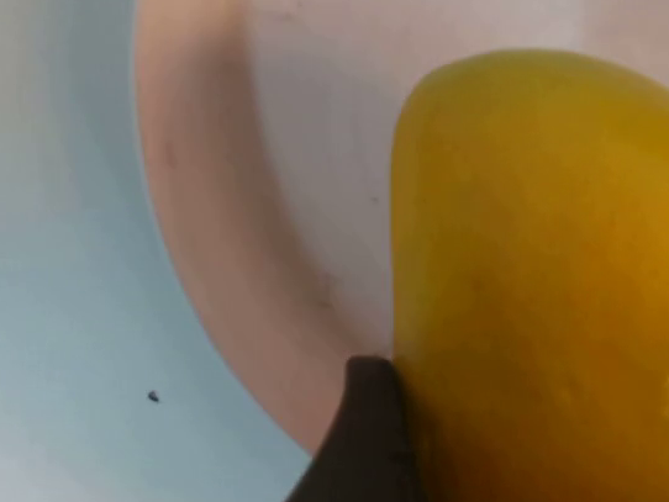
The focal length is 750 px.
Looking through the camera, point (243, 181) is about 164 mm away.
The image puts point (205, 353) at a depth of 182 mm.
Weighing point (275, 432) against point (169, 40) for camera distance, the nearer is point (169, 40).
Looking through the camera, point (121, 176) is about 174 mm away.
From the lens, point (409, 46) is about 157 mm away.
